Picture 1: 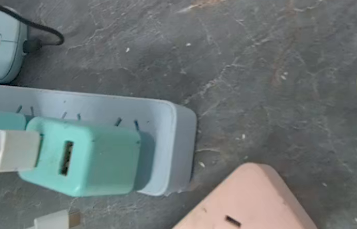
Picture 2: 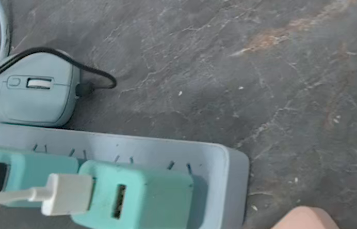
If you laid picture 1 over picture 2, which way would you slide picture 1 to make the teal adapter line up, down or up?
Down.
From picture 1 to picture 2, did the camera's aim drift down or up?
Up.
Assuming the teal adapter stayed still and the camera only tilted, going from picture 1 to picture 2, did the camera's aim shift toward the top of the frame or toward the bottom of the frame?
Toward the top of the frame.
